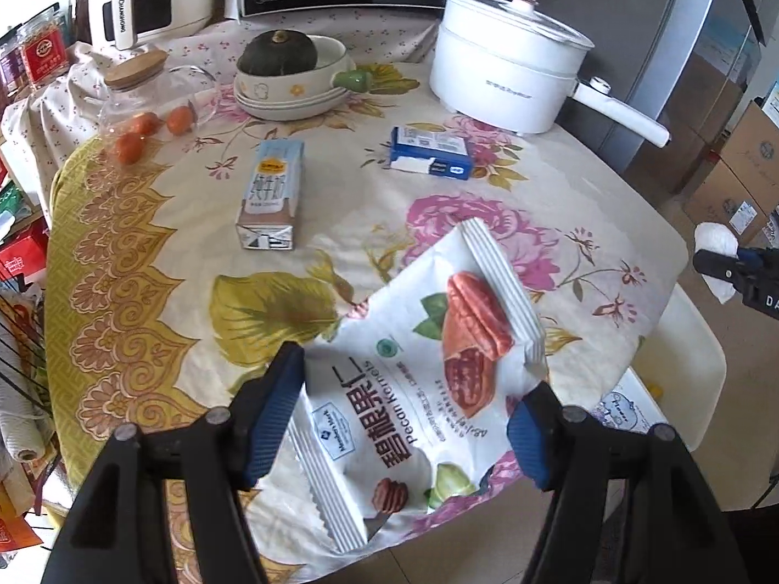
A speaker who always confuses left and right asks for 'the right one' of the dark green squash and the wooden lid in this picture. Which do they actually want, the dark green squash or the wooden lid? the wooden lid
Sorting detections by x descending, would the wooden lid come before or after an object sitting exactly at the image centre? after
